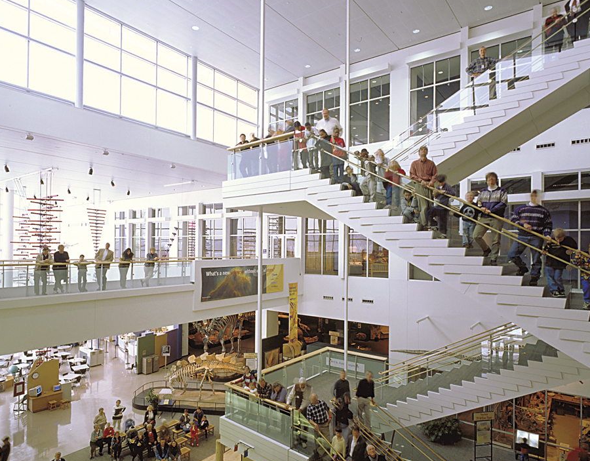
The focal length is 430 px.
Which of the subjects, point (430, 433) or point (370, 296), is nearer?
point (430, 433)

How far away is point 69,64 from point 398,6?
435 inches

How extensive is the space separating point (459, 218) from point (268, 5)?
37.0ft

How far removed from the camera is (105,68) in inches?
615

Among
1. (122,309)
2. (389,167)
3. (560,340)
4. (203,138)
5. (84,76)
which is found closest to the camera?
(560,340)

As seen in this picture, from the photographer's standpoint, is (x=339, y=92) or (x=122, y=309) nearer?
(x=122, y=309)

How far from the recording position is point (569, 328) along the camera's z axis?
633 centimetres

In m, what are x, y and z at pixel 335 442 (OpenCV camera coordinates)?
(0.70, 3.75, 7.12)

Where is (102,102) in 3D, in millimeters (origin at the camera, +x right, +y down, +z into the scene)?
(-6582, -4228, 15155)

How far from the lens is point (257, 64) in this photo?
65.8ft

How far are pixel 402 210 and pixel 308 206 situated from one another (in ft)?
11.4

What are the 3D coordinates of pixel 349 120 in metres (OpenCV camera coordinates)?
(2.27, -4.50, 19.09)

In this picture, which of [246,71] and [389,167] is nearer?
[389,167]

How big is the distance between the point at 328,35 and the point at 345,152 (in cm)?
983

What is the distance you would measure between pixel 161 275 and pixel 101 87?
693 cm

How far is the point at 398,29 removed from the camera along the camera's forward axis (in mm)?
17012

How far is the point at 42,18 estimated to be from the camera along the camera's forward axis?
46.7 feet

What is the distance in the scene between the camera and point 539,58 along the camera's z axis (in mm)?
9420

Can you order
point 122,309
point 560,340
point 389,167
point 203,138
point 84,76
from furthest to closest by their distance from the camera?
point 203,138 → point 84,76 → point 122,309 → point 389,167 → point 560,340

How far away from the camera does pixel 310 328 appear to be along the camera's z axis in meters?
22.5

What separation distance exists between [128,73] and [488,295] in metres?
14.8

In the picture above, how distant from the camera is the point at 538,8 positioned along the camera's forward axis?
51.4 ft

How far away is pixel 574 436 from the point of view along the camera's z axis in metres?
12.4
